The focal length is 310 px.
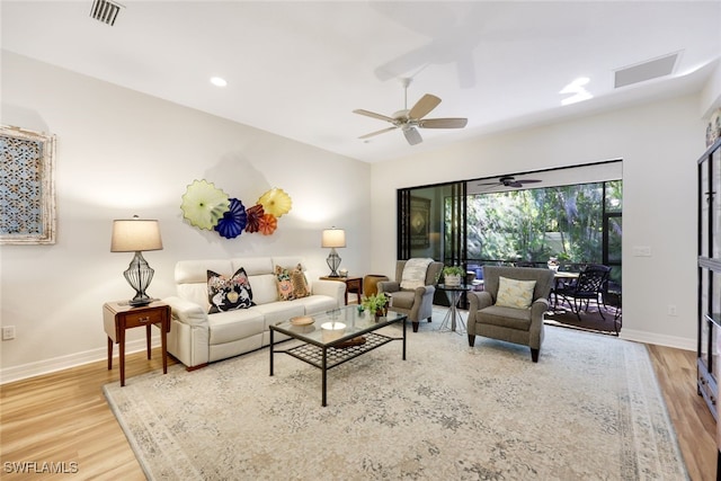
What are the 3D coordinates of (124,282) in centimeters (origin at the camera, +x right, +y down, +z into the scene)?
(-249, 44, 324)

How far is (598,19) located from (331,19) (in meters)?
1.96

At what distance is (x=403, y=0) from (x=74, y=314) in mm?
3936

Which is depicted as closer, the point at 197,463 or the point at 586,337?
the point at 197,463

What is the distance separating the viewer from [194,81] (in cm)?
313

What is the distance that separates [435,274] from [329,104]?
270 centimetres

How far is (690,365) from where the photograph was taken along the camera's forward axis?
2.97m

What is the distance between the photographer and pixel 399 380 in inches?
104

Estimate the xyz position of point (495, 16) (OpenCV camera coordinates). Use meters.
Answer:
(0.97, -1.62, 2.22)

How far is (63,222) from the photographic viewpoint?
2902mm

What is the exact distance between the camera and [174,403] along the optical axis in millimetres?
2273

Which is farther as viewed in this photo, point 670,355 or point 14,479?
point 670,355

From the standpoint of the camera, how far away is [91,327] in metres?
3.06

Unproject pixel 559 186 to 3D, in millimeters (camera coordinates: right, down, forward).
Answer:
(4132, -1124, 6398)

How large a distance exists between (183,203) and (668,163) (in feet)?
18.6

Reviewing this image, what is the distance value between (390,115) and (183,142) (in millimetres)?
2547

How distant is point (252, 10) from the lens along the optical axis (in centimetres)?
219

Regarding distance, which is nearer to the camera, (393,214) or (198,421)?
(198,421)

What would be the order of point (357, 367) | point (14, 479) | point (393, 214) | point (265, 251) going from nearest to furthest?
point (14, 479)
point (357, 367)
point (265, 251)
point (393, 214)

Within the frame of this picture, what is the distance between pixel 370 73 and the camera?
2.98m

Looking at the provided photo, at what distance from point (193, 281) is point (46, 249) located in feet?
4.06

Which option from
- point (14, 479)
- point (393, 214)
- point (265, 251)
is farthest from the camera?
point (393, 214)

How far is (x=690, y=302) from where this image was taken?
343 centimetres
